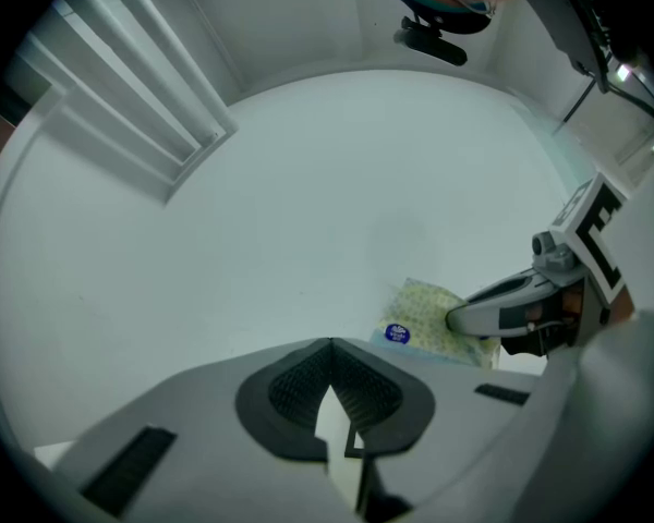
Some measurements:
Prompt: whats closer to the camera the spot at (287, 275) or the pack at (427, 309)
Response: the pack at (427, 309)

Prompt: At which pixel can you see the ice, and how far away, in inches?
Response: I can't spot any ice.

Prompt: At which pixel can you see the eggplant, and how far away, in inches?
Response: There isn't an eggplant in this view.

